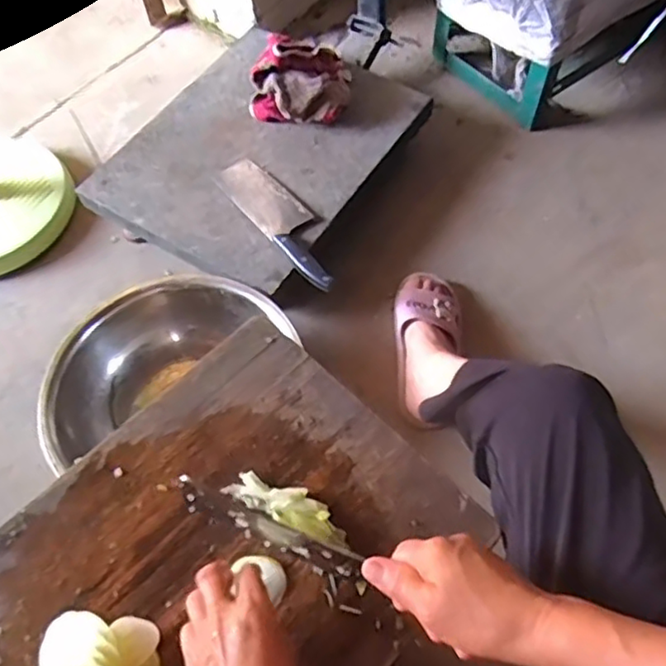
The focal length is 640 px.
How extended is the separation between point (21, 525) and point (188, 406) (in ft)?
0.579

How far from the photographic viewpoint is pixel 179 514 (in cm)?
57.1

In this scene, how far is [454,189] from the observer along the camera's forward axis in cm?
116.1

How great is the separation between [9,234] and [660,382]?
1.113 meters

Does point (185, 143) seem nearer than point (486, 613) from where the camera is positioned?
No

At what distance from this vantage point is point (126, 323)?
851 mm

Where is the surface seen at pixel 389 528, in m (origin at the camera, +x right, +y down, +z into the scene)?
(0.049, 0.169, 0.557)

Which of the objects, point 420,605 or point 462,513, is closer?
point 420,605

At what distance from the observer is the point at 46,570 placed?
0.548 meters

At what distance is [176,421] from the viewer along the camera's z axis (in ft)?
2.026

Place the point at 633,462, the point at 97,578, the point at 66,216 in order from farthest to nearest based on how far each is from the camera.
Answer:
the point at 66,216 → the point at 97,578 → the point at 633,462

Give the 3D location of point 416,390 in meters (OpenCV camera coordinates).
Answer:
(0.117, 0.080, 0.898)

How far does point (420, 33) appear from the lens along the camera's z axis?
1330 mm

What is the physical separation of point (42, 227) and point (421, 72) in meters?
0.819

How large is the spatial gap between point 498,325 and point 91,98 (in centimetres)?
98.7

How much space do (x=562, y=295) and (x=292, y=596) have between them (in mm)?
754

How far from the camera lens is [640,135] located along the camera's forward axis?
4.193 ft

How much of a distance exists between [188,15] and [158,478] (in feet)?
4.080

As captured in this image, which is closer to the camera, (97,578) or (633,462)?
(633,462)

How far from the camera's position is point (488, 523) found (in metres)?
0.553

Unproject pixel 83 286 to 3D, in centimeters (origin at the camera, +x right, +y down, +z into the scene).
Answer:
(-43.5, -8.1, 111.9)

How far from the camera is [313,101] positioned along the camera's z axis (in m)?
1.115

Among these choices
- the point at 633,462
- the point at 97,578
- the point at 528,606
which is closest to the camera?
the point at 528,606
